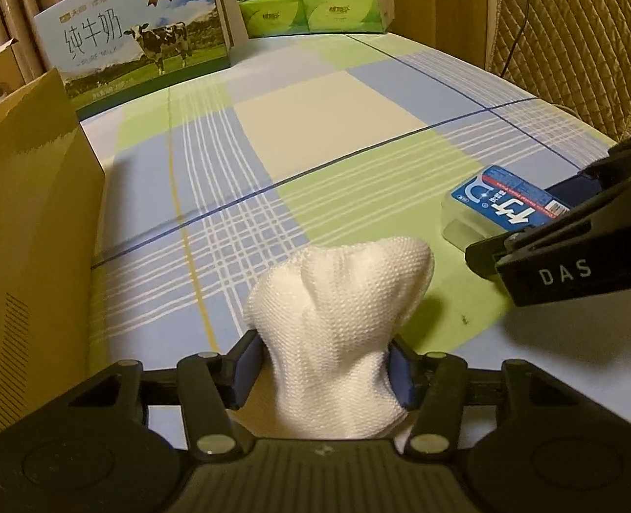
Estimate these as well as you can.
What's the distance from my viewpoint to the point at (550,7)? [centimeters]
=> Along the camera's viewing axis, the point at (550,7) is 52.1 cm out.
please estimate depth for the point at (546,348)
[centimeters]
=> The depth of the point at (546,348) is 15.2 cm.
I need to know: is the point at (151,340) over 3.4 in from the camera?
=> yes
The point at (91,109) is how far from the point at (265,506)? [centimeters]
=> The point at (91,109) lies at a distance from the point at (265,506) of about 60.3 cm.
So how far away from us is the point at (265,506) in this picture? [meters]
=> From the lens, the point at (265,506) is about 0.046 m away.
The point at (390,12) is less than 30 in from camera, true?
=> yes
